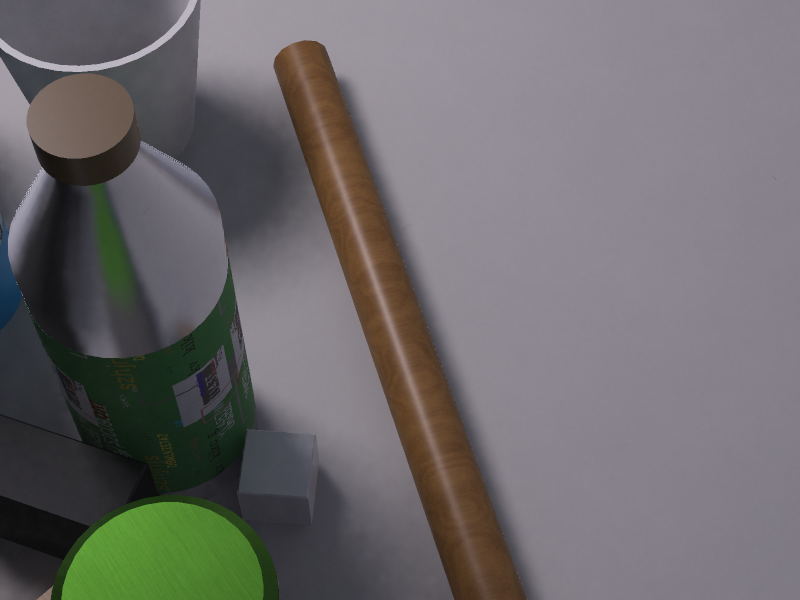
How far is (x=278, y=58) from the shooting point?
0.674 metres

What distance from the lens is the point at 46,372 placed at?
61.8cm

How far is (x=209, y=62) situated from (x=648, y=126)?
19.9cm

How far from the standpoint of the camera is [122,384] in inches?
19.69

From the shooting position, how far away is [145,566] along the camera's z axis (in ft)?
1.467

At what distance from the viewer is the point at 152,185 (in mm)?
455

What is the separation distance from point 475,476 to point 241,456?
90 millimetres

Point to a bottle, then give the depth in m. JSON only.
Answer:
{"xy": [132, 290], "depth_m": 0.463}

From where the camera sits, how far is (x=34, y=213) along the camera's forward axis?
46.0 centimetres

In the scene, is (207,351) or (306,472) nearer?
(207,351)

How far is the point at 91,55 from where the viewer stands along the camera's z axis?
0.682m

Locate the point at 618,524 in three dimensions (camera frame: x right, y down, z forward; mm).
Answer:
(83, 85, 584)

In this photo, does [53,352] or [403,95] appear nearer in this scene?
[53,352]

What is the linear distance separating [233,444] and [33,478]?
2.90 inches

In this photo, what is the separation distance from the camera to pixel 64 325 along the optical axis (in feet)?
1.551

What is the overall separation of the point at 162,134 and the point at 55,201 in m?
0.199

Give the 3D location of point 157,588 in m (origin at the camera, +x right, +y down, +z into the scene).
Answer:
(-0.070, 0.083, 0.444)

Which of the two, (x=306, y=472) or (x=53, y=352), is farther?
(x=306, y=472)
